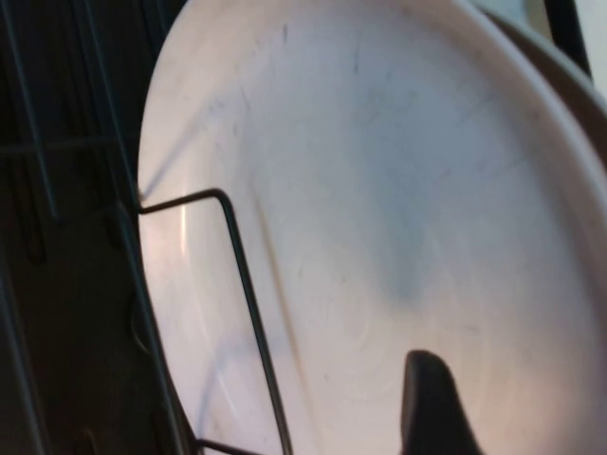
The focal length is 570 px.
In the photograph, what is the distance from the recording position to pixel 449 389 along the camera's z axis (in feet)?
0.316

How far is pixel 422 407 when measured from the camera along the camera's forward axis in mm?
91

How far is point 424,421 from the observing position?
8.7 centimetres

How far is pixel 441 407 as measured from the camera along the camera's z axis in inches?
3.56

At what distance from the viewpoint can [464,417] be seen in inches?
3.46
